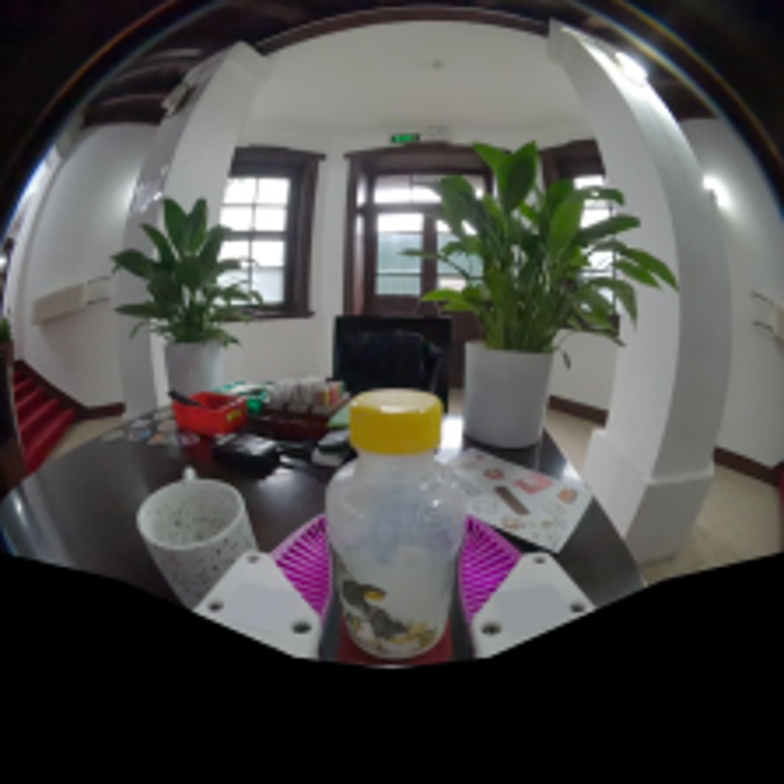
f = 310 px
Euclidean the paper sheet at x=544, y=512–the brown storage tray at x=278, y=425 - 414 millimeters
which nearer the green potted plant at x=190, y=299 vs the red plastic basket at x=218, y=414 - The red plastic basket
